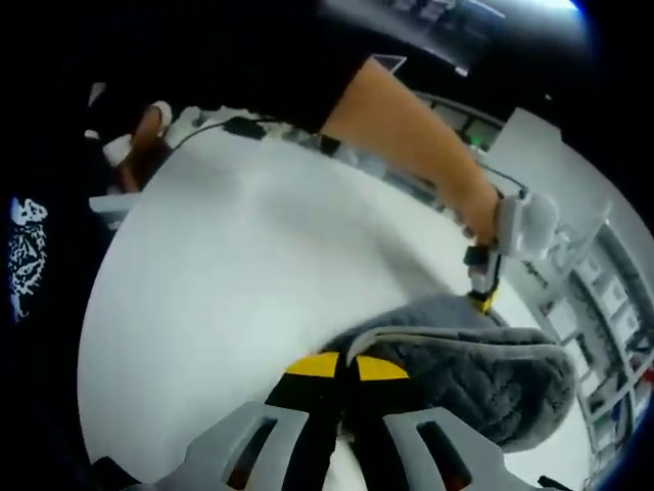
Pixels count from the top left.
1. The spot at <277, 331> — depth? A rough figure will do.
5 inches
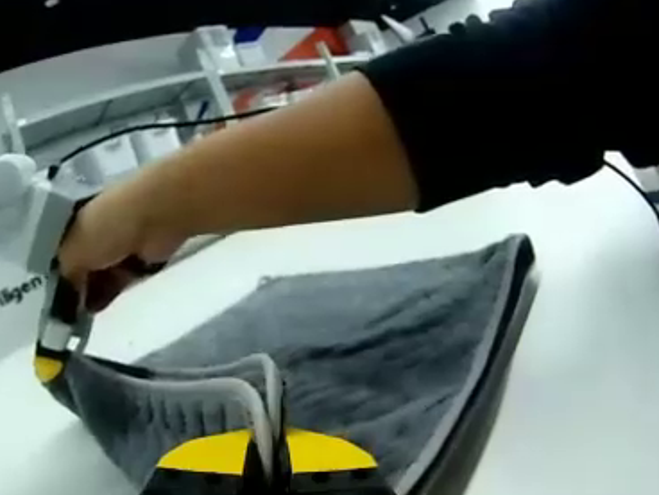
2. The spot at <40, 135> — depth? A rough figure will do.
73 inches
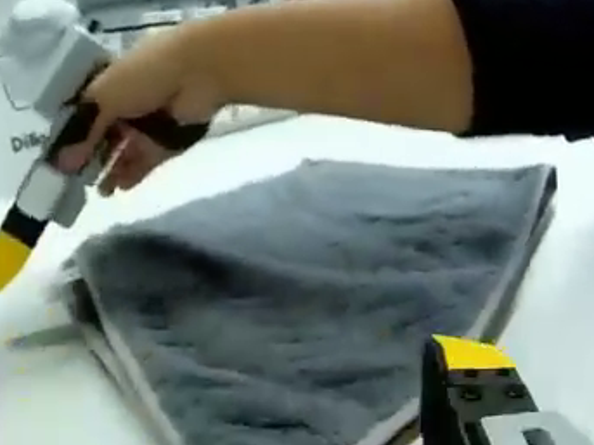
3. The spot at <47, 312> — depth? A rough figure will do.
9 inches
